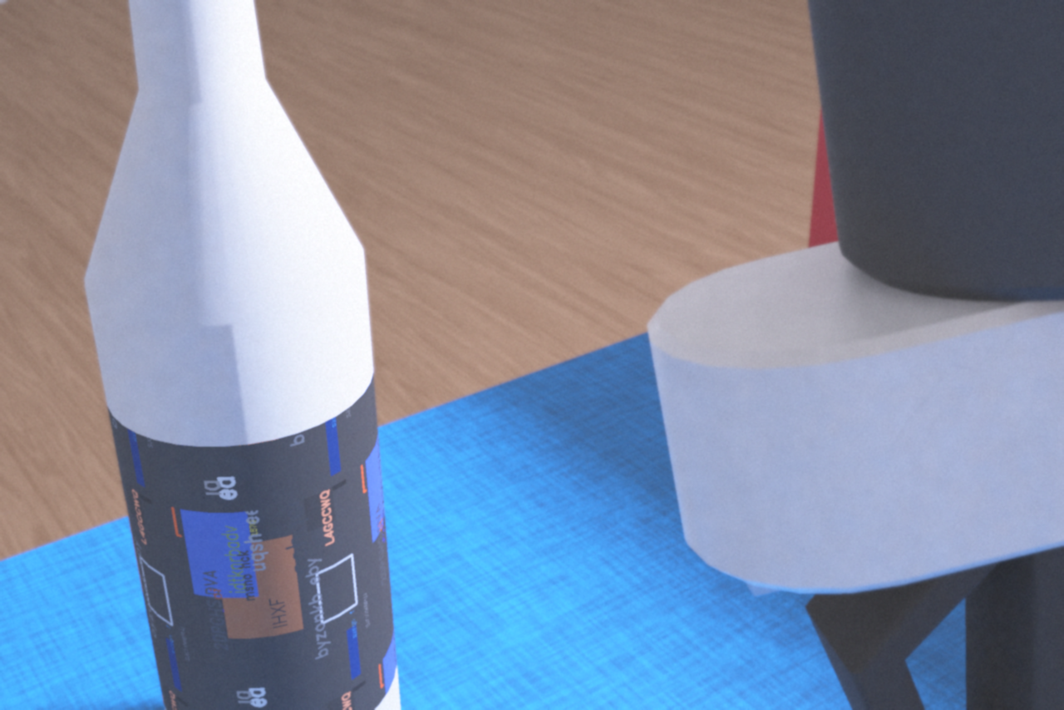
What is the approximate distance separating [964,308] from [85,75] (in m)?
3.65

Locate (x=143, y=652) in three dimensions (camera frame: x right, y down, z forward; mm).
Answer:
(-148, 113, 512)

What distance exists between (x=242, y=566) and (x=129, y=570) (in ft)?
0.67

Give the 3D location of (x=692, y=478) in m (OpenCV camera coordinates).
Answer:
(0.024, 0.018, 0.197)

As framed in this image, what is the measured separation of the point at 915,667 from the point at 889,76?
1.205 ft

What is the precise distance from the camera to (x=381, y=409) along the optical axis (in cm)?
197.3

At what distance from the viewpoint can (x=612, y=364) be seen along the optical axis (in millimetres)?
708

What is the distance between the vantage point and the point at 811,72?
3451 millimetres

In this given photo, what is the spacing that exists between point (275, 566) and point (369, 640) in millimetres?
50

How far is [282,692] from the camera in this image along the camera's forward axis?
0.40 meters

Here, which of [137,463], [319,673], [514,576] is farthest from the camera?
[514,576]

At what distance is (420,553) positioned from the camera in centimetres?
56.4

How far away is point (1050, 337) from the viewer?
0.585 feet

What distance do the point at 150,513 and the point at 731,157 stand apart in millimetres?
2623

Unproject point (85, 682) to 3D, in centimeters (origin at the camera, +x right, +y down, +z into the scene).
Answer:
(-16.5, 12.1, 49.7)

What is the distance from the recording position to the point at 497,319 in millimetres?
2227

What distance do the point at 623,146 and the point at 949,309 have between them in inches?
111.49

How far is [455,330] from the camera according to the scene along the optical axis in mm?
2195

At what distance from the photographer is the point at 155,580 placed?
0.39 metres

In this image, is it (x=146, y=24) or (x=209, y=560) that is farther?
(x=209, y=560)

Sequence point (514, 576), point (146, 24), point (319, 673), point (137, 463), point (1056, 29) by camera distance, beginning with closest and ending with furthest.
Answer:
1. point (1056, 29)
2. point (146, 24)
3. point (137, 463)
4. point (319, 673)
5. point (514, 576)

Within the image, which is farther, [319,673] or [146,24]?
[319,673]
